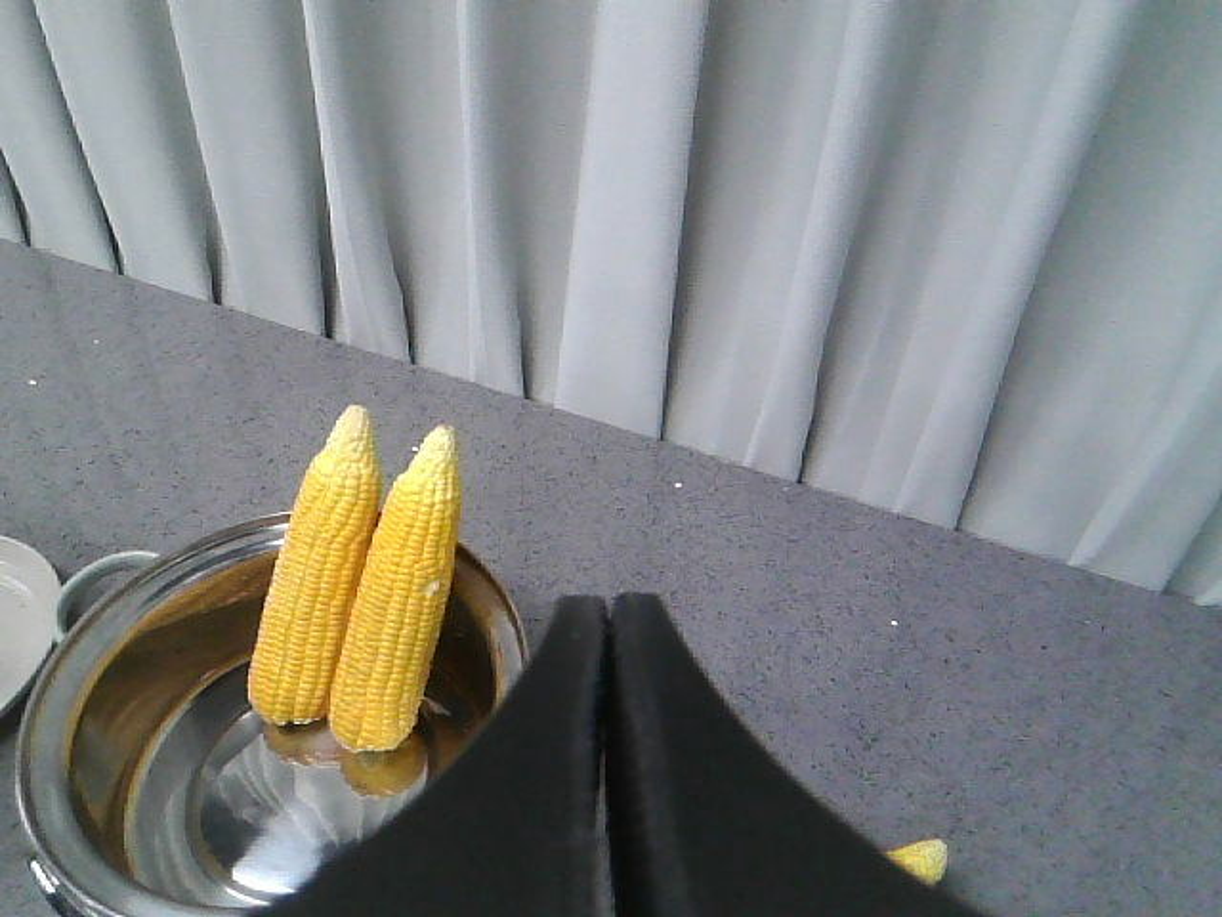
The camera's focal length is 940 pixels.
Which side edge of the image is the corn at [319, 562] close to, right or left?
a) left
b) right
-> a) left
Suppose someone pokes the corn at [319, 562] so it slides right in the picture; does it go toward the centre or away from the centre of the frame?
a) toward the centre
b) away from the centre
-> a) toward the centre
